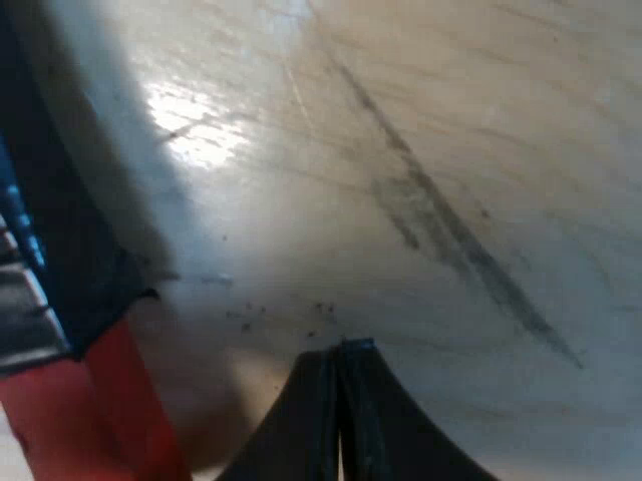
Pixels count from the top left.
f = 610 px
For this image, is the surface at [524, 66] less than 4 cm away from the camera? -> No
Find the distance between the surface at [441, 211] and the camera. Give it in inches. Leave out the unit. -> 4.1
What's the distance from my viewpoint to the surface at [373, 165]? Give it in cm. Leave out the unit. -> 10.1
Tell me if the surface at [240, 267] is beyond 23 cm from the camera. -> No
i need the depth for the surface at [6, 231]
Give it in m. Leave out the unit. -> 0.087
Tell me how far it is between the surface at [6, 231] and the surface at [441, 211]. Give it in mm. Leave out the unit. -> 66
